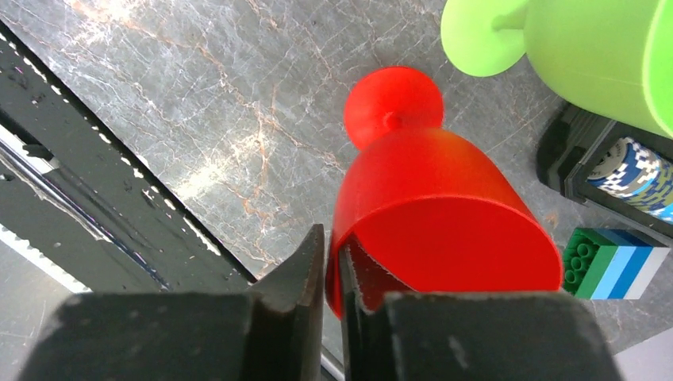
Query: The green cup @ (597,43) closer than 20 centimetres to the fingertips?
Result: Yes.
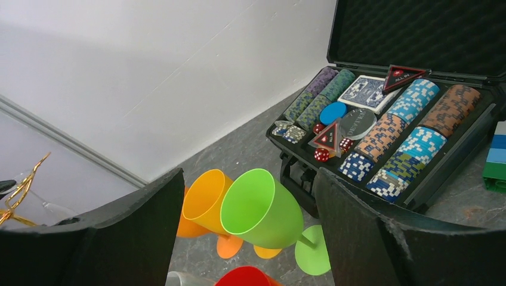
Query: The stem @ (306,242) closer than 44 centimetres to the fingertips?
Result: Yes.
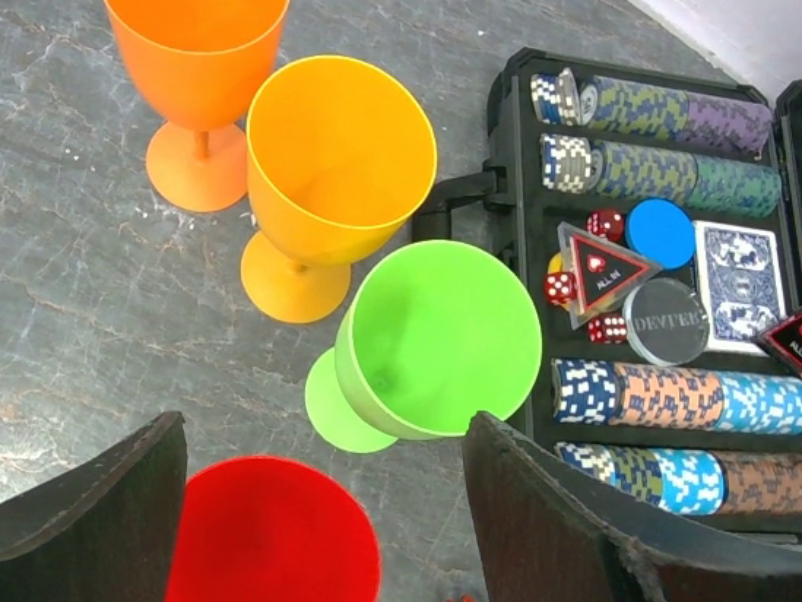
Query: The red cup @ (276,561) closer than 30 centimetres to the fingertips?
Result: Yes.
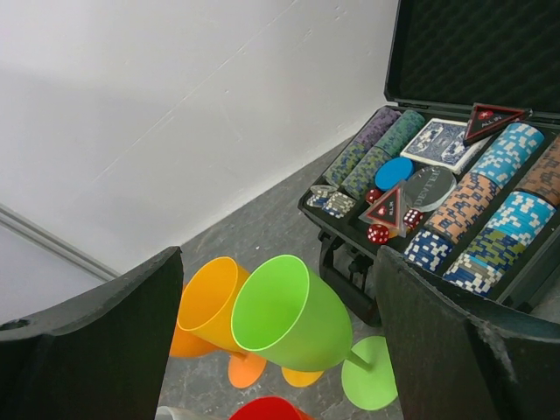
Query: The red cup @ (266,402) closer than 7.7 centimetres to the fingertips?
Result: No.
